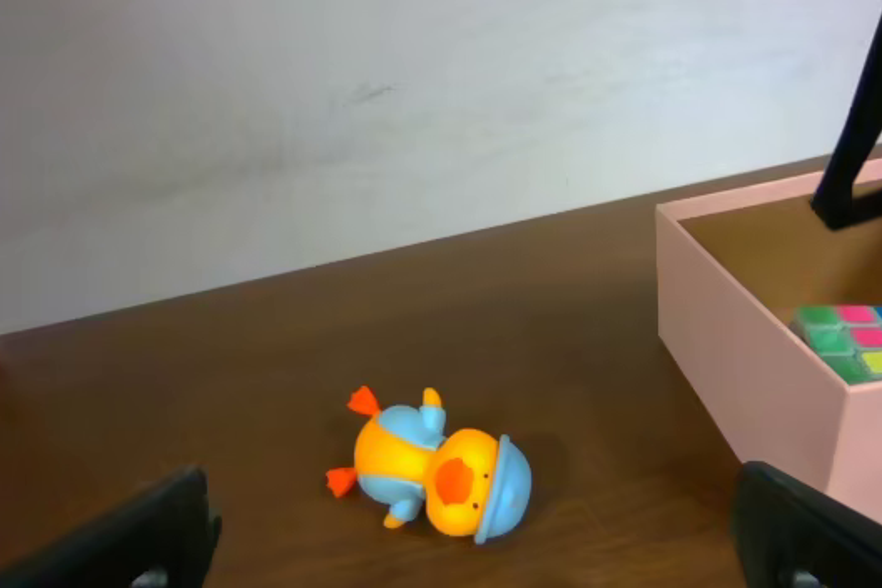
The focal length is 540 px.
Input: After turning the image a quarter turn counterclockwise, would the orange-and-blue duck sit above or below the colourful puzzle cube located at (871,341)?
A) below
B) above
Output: A
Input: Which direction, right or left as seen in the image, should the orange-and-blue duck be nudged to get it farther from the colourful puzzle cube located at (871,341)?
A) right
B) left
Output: B
